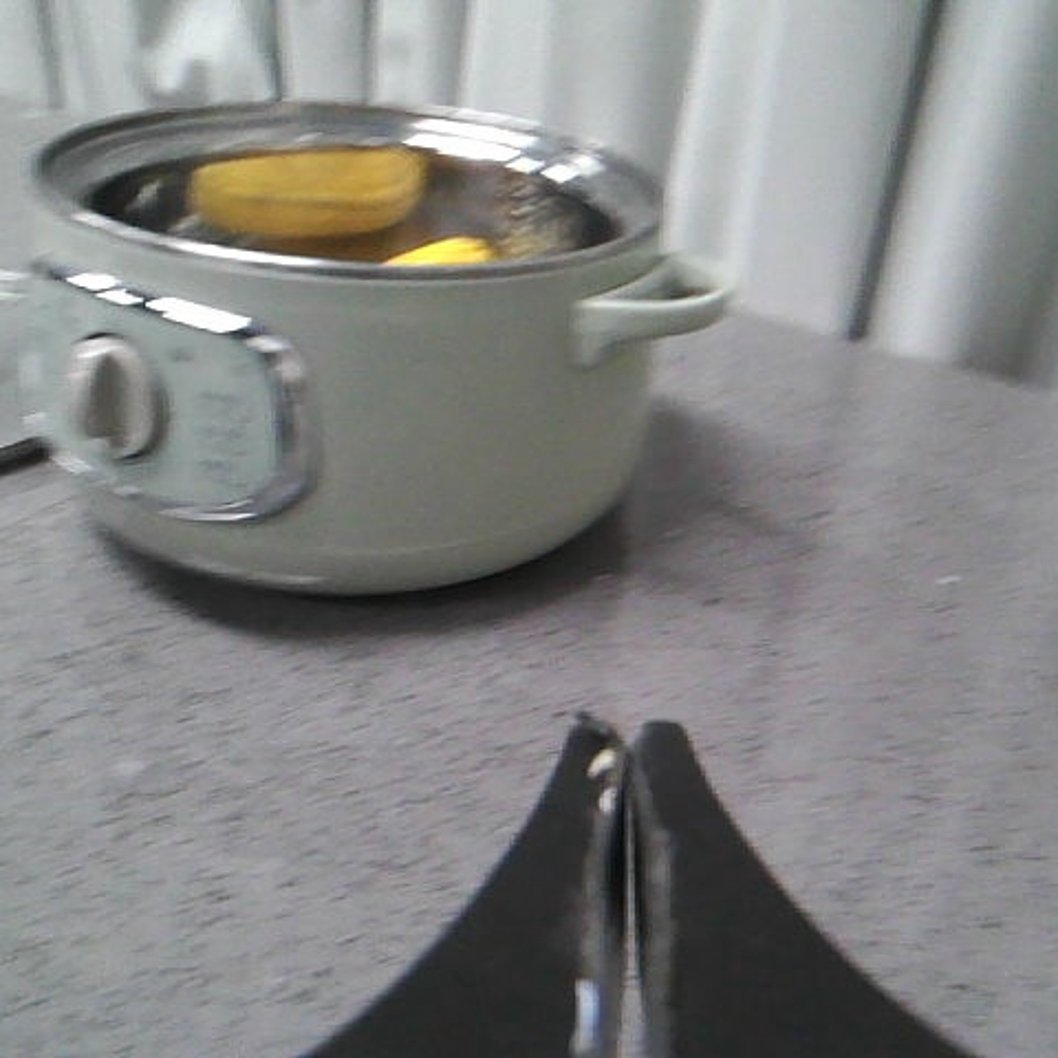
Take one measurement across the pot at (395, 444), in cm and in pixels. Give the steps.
True span ≈ 21.7 cm
Edge pixels: (28, 339), (651, 357)
Apparent span = √((651 - 28)² + (357 - 339)²) = 623 px
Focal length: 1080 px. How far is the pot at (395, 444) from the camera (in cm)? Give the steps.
Distance from the camera = focal length · true span / apparent span = 1080 · 21.7 / 623 = 37.6 cm
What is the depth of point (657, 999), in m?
0.08
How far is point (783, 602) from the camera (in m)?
0.43
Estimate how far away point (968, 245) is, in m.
0.64
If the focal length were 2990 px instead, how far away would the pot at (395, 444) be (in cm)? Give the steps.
Distance from the camera = focal length · true span / apparent span = 2990 · 21.7 / 623 = 104.1 cm
